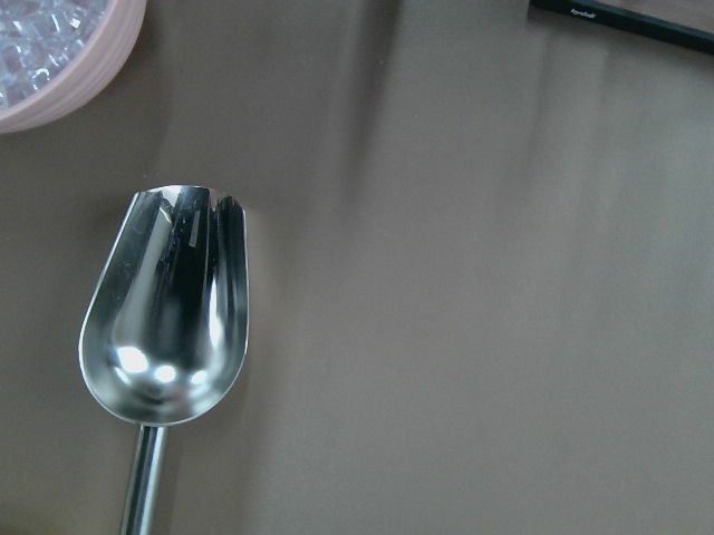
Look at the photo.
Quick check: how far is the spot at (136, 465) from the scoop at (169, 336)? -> ~76 millimeters.
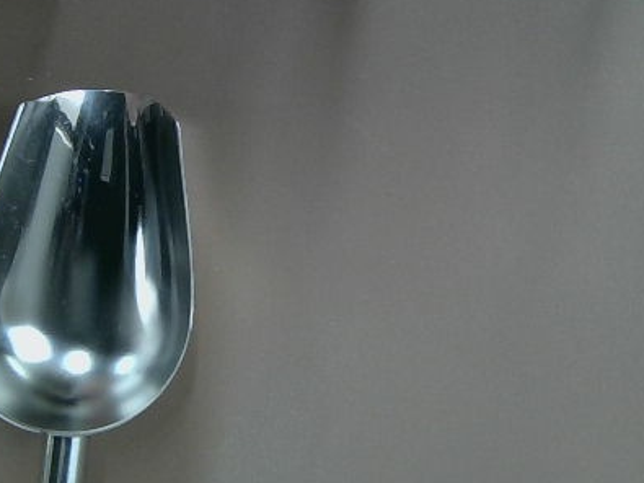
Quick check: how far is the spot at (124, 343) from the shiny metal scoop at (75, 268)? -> ~38 millimeters.
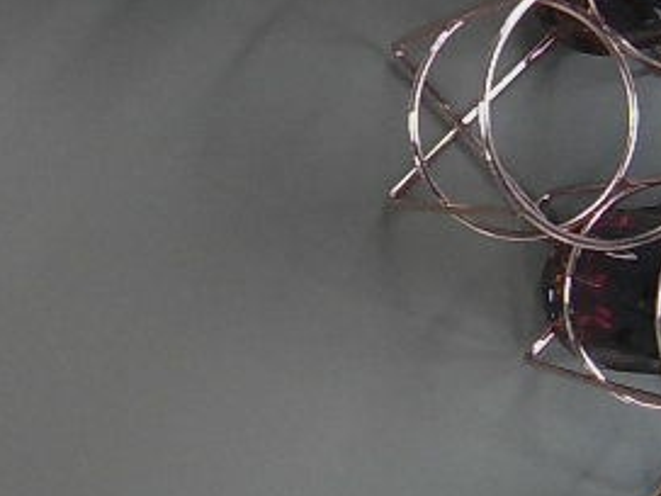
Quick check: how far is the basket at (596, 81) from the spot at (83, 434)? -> ~250 millimeters.
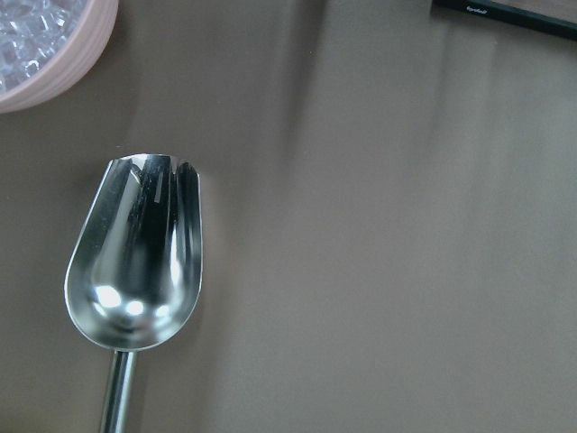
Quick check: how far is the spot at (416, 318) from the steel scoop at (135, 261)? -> ~223 millimeters.
